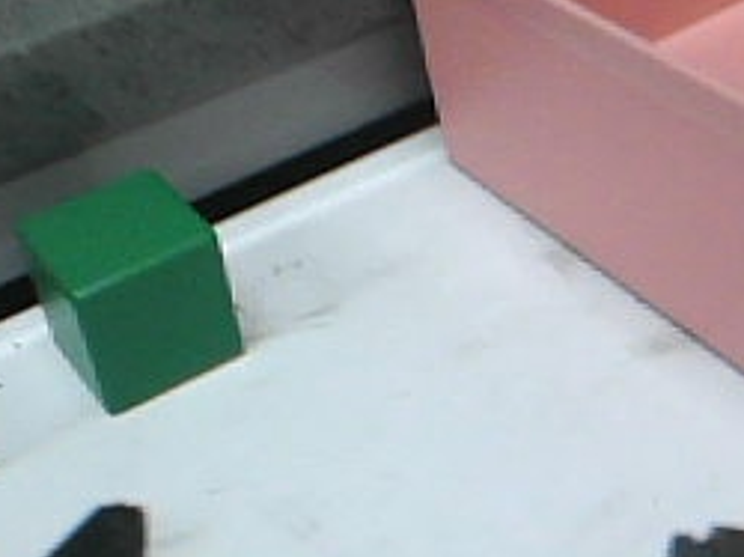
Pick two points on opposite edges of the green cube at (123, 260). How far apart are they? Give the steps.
Real size: about 6.6 cm
Edges: (96, 192), (174, 385)
Size in pixels = sqrt((174 - 96)^2 + (385 - 192)^2) = 208 px
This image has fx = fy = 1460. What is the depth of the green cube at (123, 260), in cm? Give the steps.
Distance from the camera = focal length * real size / size in pixels = 1460 * 6.6 / 208 = 46.3 cm
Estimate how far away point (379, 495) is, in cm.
41.9
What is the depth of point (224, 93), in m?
0.505
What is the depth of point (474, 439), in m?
0.433
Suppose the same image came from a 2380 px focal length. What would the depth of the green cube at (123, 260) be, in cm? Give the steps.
Distance from the camera = focal length * real size / size in pixels = 2380 * 6.6 / 208 = 75.5 cm
